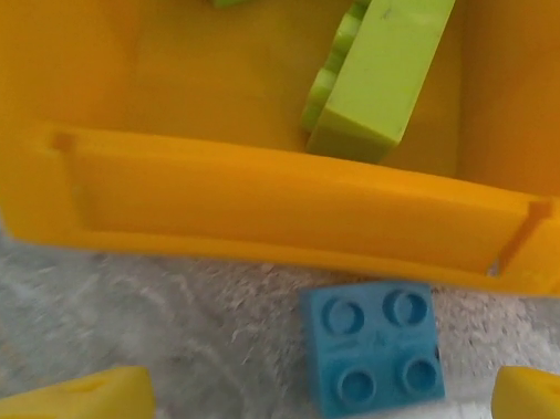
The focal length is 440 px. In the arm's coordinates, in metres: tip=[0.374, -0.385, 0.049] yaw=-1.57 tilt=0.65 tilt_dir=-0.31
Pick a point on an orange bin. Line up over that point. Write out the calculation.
Orange bin: at (130, 111)
Where the gripper would land: (311, 382)
Offset right in the picture ~ -0.048 m
Offset up in the picture ~ 0.070 m
Picture right, in the arm's axes = (cos(yaw), sin(yaw)) = (cos(-1.57), sin(-1.57)) = (0.001, -1.000)
Picture up, in the arm's axes = (-sin(yaw), cos(yaw)) = (1.000, 0.001)
Move = offset right * picture right + offset up * picture up = -0.048 * (0.001, -1.000) + 0.070 * (1.000, 0.001) = (0.070, 0.048) m
New position = tip + move = (0.374, -0.385) + (0.070, 0.048) = (0.444, -0.337) m
Distance to move = sqrt(0.070**2 + 0.048**2) = 0.085 m
Lined up already (within 0.02 m)? 0.085 >= 0.02, so no
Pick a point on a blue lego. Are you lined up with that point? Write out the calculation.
Blue lego: at (371, 332)
Where the gripper would land: (311, 382)
Offset right in the picture ~ 0.014 m
Offset up in the picture ~ 0.012 m
Picture right, in the arm's axes = (cos(yaw), sin(yaw)) = (cos(-1.57), sin(-1.57)) = (0.001, -1.000)
Picture up, in the arm's axes = (-sin(yaw), cos(yaw)) = (1.000, 0.001)
Move = offset right * picture right + offset up * picture up = 0.014 * (0.001, -1.000) + 0.012 * (1.000, 0.001) = (0.012, -0.014) m
New position = tip + move = (0.374, -0.385) + (0.012, -0.014) = (0.386, -0.399) m
Distance to move = sqrt(0.012**2 + (-0.014)**2) = 0.018 m
Lined up (within 0.02 m)? 0.018 < 0.02, so yes
